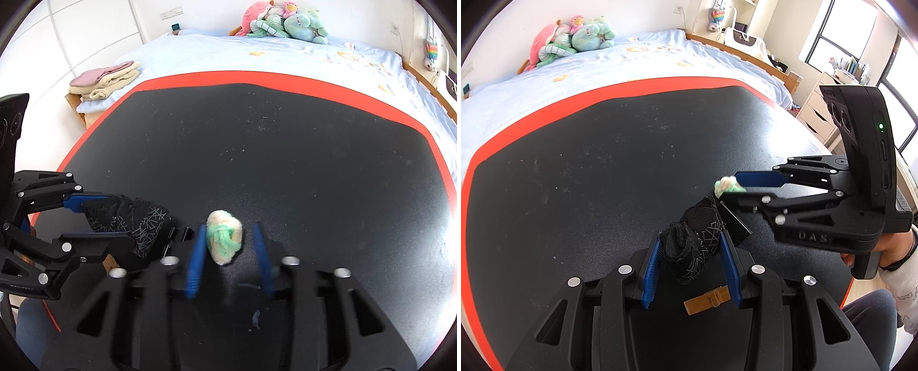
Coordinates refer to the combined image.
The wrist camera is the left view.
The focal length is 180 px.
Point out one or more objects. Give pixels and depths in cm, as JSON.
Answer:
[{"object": "small green-and-cream fuzzy wad", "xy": [225, 240], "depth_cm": 11.1}, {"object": "black bench", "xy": [285, 156], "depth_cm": 16.2}]

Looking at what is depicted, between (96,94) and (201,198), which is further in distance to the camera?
(96,94)

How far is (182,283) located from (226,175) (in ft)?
0.359

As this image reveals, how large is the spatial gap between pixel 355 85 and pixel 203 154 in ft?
1.722

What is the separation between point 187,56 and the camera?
66.9 cm

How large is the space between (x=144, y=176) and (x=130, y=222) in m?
0.084

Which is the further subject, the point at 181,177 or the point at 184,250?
the point at 181,177

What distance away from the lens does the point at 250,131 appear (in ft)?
0.619

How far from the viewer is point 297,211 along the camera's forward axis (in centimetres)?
13.0

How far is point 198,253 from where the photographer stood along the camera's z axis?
8.5 centimetres

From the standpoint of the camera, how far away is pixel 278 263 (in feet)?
0.246

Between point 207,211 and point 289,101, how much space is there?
189 mm

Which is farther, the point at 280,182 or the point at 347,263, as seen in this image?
the point at 280,182

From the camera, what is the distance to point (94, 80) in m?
0.463

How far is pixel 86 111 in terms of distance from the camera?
23.95 inches

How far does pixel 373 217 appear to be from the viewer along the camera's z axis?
112mm

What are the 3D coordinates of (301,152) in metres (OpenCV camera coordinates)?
(0.073, -0.032, 0.162)

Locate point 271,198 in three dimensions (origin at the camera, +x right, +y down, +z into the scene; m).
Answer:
(0.035, 0.011, 0.141)
